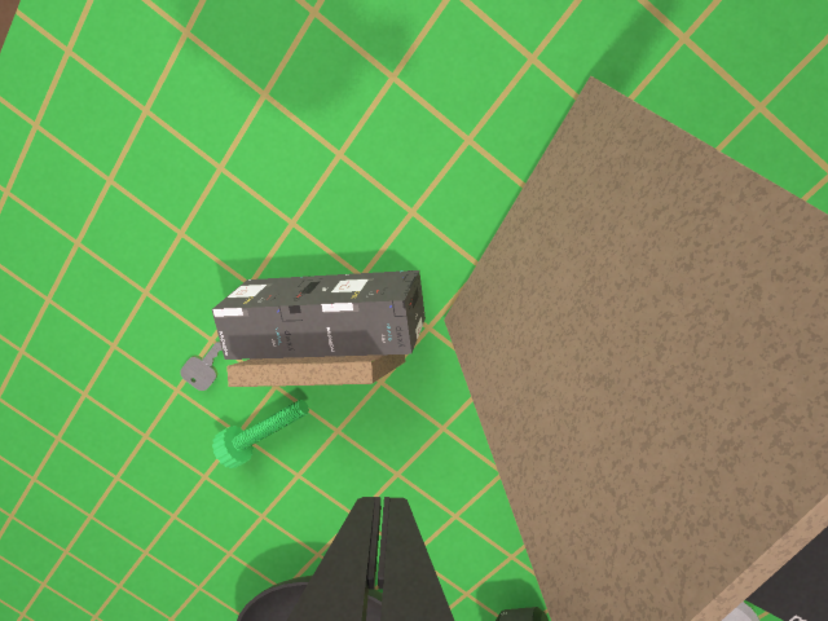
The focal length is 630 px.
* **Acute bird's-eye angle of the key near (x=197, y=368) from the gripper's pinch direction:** 51°
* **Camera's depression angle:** 65°
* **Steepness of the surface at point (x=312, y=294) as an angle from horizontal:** 90°
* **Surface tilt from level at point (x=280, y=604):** 33°
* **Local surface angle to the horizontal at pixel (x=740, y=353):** 69°
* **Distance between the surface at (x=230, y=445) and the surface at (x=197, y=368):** 6.1 cm
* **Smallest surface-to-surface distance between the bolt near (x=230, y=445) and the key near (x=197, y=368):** 3.2 cm
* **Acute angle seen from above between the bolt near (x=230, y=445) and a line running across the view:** 35°
